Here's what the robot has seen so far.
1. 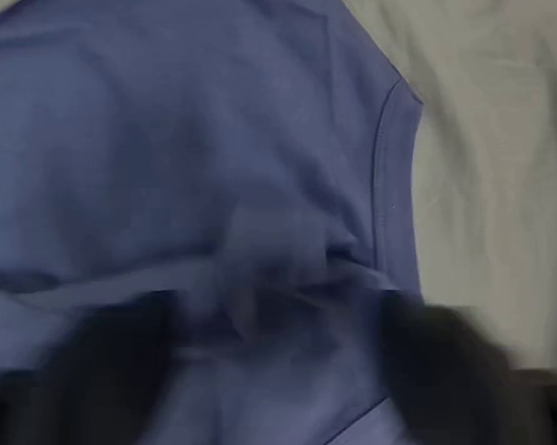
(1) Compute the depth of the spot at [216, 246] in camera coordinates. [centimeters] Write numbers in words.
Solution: nineteen centimetres
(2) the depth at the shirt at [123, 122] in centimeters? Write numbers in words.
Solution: twenty centimetres
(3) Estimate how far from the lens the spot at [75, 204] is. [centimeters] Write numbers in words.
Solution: twenty centimetres
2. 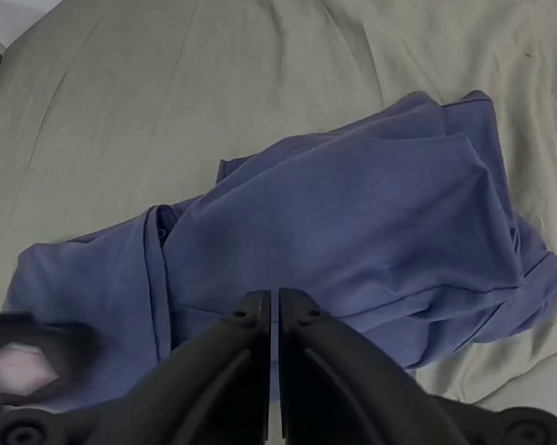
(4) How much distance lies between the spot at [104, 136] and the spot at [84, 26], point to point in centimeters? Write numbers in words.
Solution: forty-three centimetres
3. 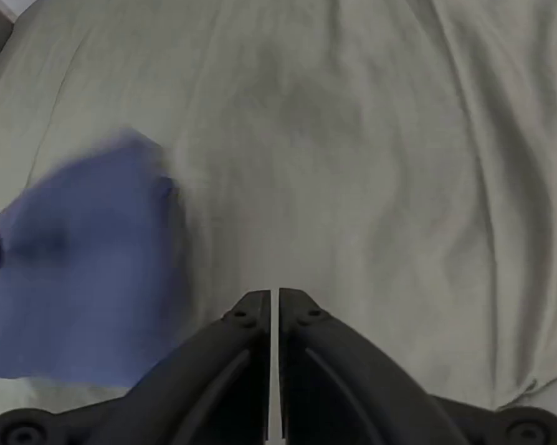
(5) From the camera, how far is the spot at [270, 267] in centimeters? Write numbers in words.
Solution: twenty-two centimetres
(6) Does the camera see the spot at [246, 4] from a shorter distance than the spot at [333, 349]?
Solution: nope
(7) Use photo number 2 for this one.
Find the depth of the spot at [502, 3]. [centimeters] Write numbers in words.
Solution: twenty-four centimetres
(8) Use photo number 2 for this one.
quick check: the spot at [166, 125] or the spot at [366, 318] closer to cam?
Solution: the spot at [366, 318]
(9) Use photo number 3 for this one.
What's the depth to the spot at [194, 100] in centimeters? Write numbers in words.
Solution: twenty-nine centimetres
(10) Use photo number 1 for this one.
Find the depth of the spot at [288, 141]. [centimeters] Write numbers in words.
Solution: nineteen centimetres
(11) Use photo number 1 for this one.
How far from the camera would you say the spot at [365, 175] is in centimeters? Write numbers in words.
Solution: seventeen centimetres
